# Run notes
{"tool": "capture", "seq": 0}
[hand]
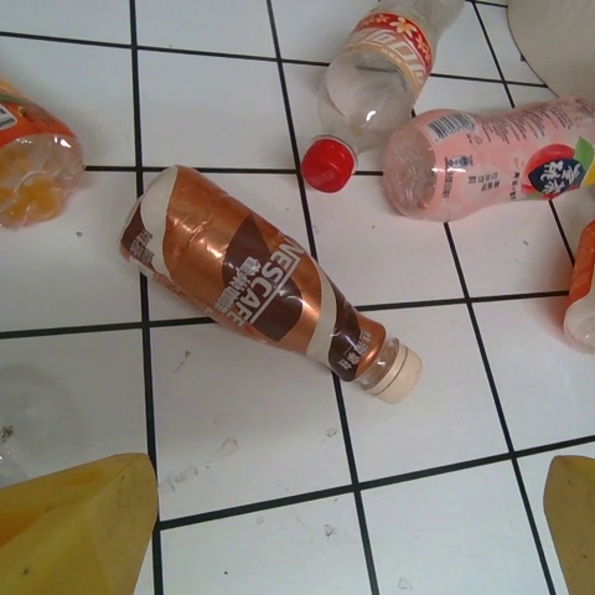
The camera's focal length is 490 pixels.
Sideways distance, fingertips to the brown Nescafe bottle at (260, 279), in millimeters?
41 millimeters left
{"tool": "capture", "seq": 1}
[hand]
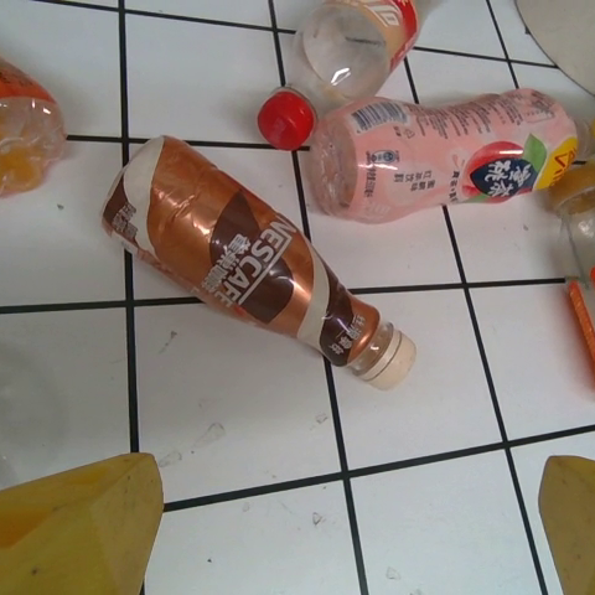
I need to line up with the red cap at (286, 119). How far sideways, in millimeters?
35 millimeters left
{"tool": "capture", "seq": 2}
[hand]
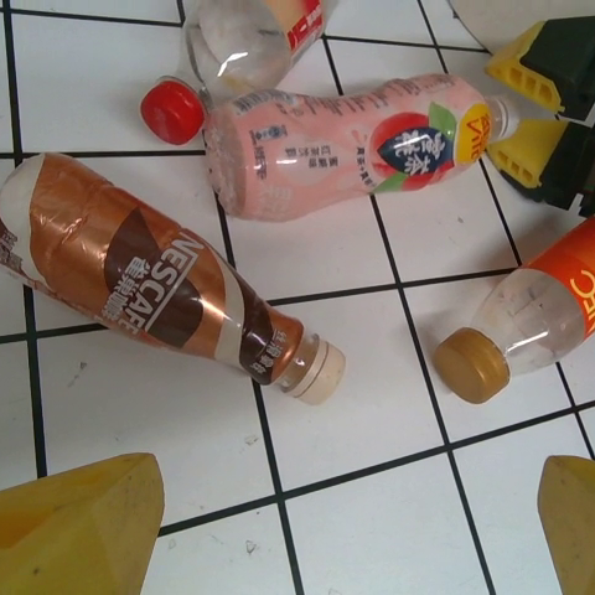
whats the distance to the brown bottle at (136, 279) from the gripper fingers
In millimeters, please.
142 millimeters
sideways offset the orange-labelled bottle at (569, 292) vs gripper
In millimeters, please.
125 millimeters right
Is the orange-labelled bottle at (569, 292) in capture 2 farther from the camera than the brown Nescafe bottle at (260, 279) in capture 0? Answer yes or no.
yes
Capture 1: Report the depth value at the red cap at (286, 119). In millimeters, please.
279 millimeters
